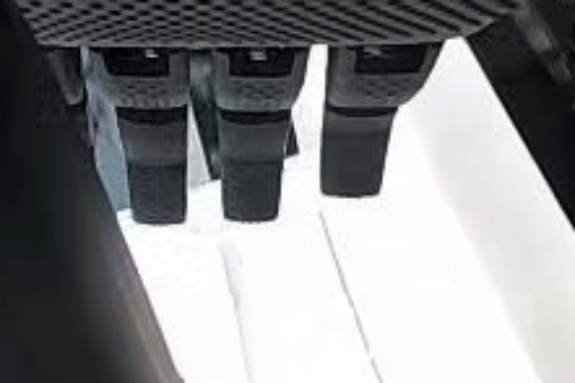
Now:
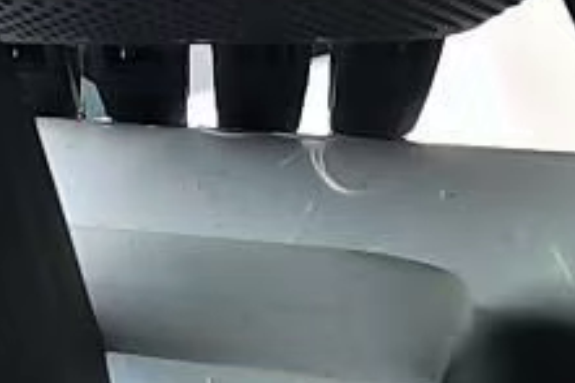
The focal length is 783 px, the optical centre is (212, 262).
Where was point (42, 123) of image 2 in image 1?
out of view
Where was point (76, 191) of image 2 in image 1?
out of view
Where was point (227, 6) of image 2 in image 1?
on the gripper
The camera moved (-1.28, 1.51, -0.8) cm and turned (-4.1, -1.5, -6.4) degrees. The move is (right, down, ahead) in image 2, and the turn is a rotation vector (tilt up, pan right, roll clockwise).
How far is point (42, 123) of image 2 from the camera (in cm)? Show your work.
In image 1: out of view, so can't triangulate
Depth: about 11.5 cm
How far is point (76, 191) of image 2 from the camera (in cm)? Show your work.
In image 1: out of view, so can't triangulate
Depth: about 10.6 cm
